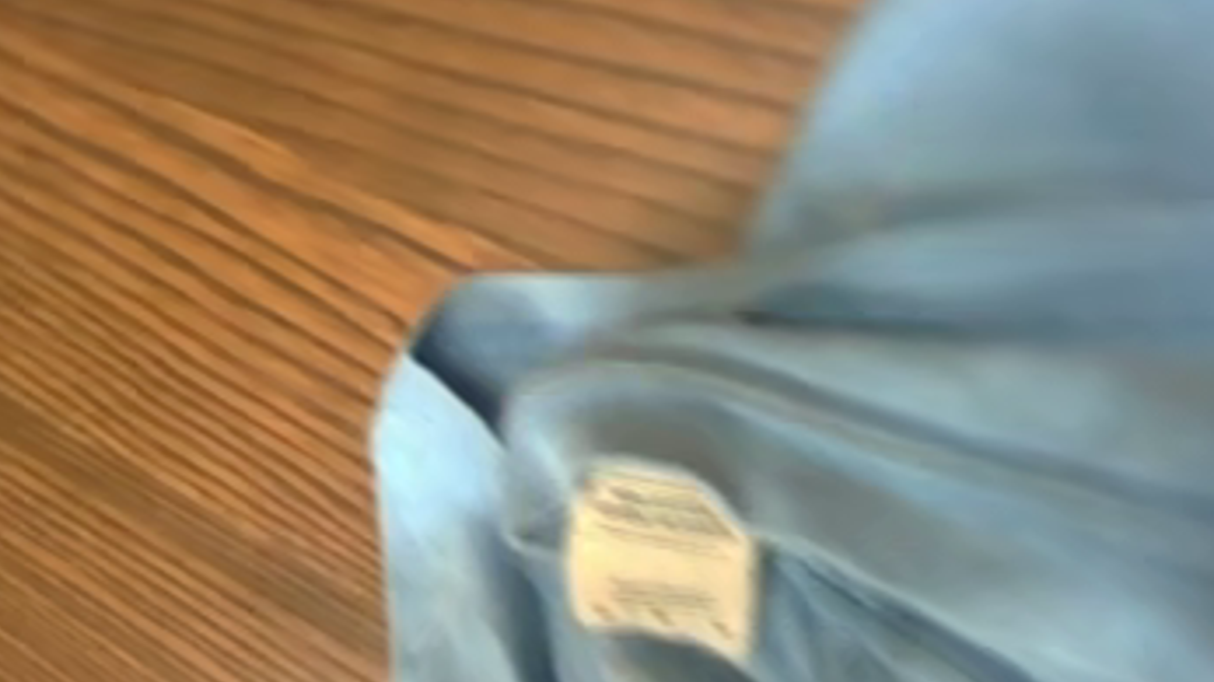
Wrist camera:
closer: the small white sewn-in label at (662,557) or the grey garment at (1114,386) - The grey garment.
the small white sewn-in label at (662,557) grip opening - 27 mm.
